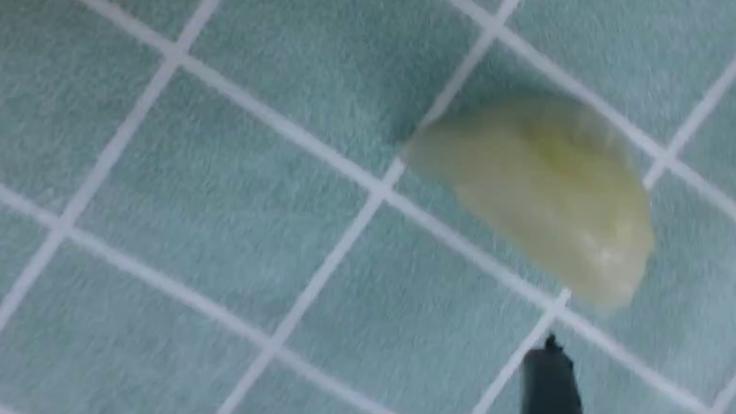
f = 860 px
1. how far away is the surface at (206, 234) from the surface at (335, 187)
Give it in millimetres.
28 mm.
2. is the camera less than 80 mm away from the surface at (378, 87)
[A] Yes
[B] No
B
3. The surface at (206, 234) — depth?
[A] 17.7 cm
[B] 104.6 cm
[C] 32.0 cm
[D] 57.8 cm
A
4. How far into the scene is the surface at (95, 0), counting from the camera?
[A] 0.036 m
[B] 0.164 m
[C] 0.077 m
B
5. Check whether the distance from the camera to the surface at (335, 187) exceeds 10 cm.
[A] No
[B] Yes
B
